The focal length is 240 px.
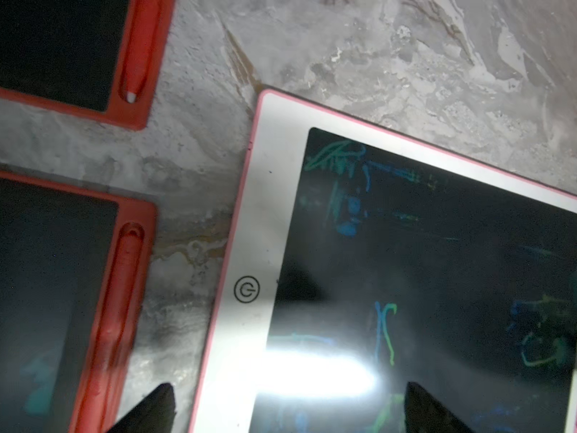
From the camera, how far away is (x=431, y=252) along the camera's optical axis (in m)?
0.14

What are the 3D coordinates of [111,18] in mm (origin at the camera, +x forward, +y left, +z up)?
(91, 68, 72)

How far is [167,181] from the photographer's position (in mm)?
110

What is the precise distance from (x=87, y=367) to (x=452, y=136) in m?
0.22

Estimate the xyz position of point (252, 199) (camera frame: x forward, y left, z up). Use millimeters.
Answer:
(118, 17, 8)

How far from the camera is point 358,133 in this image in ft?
0.41

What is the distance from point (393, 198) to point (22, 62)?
0.556 feet

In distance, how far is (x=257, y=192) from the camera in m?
0.12

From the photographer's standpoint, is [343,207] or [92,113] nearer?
[92,113]

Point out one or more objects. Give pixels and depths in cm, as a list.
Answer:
- pink-framed writing tablet [437, 262]: 14.7 cm

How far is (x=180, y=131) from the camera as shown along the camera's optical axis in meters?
0.11

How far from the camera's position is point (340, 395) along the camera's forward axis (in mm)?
146

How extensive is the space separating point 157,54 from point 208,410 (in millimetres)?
160

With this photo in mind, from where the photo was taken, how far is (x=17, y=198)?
0.10 metres

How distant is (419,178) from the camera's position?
0.14 meters

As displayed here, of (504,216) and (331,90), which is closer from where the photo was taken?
(331,90)

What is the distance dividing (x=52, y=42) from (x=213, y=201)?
0.263 feet
